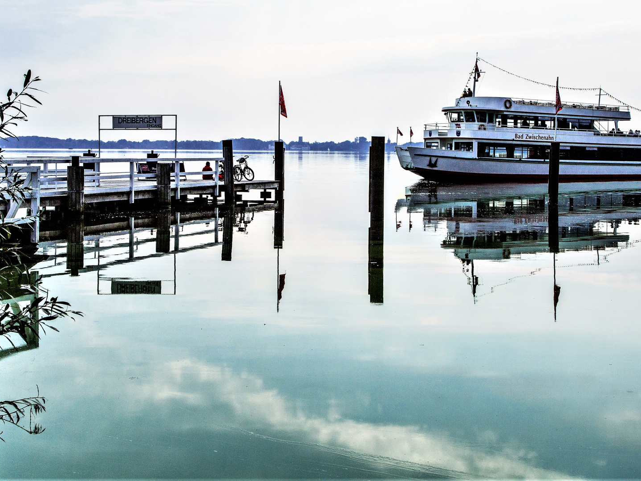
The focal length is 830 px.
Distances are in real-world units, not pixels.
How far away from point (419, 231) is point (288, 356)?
1366cm

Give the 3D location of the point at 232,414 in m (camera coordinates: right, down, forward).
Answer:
(-0.69, 1.37, 6.51)

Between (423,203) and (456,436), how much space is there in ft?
88.1

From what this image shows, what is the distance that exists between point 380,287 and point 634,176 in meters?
44.5

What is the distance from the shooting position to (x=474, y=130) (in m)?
46.7

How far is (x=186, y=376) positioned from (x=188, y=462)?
6.65ft

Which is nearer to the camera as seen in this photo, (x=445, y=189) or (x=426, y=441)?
(x=426, y=441)

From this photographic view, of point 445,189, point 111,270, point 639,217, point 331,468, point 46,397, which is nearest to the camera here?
point 331,468

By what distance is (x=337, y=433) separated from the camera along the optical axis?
614 centimetres

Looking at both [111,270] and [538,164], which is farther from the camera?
[538,164]

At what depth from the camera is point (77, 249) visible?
16.0 meters

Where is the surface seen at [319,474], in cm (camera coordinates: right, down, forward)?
(-1, 153, 544)

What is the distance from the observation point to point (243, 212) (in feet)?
86.8

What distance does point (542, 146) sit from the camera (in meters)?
48.6

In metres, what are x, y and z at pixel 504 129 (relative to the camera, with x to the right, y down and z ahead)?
(10.51, -6.34, 47.25)

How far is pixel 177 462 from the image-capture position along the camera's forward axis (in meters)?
5.59

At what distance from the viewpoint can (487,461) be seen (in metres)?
5.64

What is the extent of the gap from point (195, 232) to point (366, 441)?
1446 centimetres

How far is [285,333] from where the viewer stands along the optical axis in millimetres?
9316

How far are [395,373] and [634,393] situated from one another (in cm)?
208

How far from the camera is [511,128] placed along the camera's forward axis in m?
47.5

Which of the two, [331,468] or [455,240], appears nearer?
[331,468]

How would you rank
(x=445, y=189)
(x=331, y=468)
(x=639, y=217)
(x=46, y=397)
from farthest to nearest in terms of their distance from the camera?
(x=445, y=189), (x=639, y=217), (x=46, y=397), (x=331, y=468)
